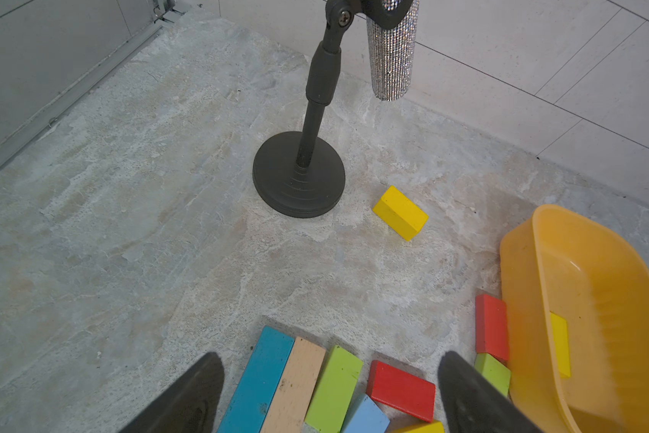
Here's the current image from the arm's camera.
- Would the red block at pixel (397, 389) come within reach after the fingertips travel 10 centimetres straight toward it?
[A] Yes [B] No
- [B]
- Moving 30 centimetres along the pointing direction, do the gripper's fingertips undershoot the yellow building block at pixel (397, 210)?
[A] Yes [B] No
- [B]
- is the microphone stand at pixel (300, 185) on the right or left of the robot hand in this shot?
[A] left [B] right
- [A]
